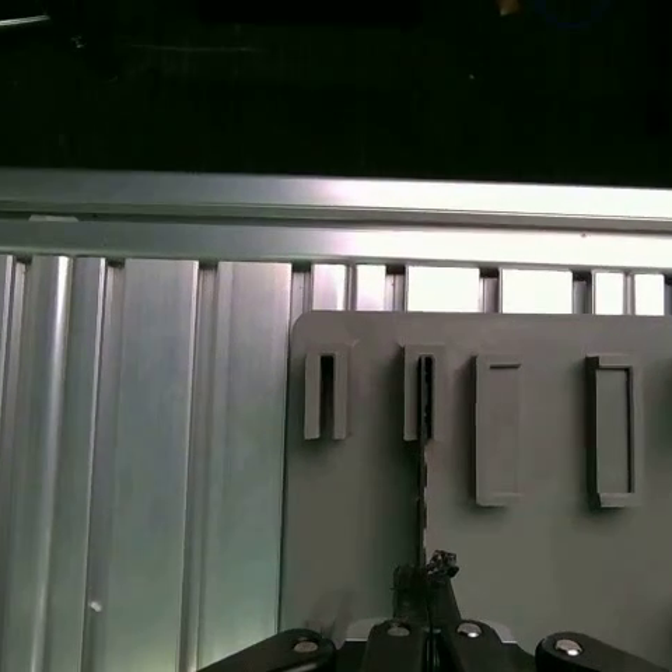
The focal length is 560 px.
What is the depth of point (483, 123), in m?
1.015
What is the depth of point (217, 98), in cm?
100.2
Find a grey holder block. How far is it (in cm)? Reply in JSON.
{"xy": [616, 427], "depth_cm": 21.5}
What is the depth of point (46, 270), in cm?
23.0
